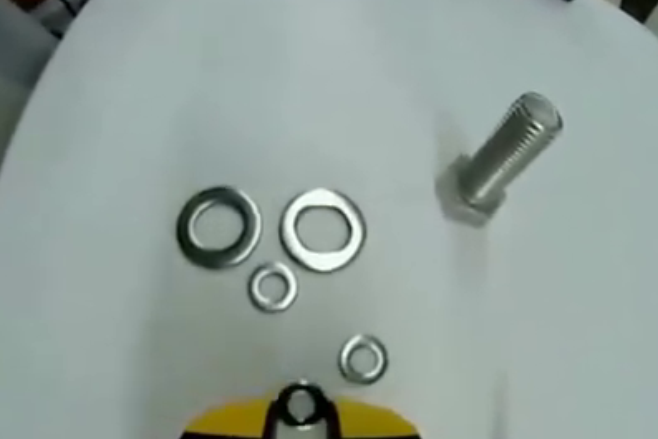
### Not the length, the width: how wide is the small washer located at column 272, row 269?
0.7in

